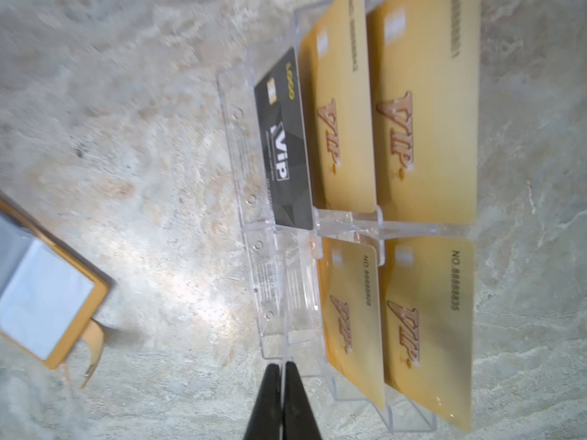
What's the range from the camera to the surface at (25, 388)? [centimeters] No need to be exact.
22 cm
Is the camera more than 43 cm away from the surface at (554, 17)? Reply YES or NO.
NO
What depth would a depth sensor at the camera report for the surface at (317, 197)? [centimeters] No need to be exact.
15 cm
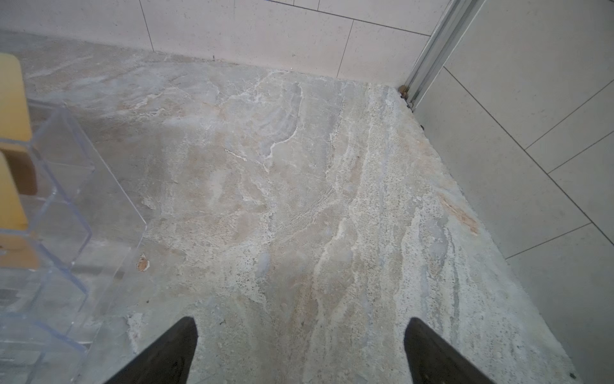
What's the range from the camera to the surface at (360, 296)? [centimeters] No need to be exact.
18 cm
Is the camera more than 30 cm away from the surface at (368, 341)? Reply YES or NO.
NO
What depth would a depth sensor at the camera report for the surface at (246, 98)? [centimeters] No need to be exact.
30 cm
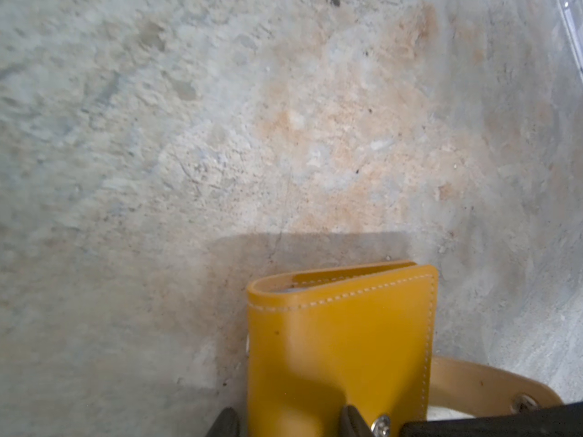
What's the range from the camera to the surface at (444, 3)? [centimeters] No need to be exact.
13 cm
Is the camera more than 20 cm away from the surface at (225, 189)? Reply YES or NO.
NO
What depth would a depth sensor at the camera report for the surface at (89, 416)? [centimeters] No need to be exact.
7 cm
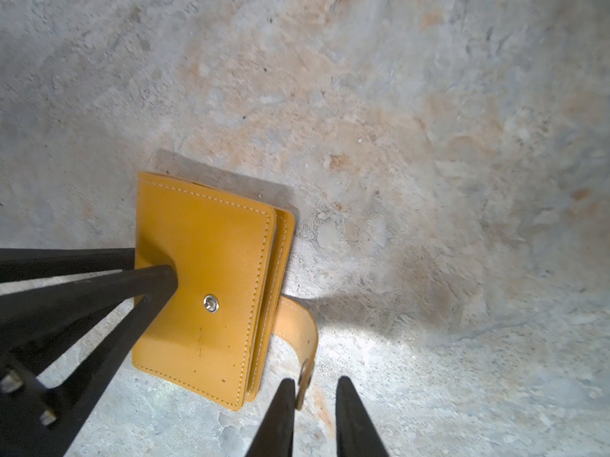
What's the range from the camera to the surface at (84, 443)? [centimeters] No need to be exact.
20 cm
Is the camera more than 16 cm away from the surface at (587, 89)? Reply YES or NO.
NO
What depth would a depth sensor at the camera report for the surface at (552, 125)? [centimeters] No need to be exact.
10 cm
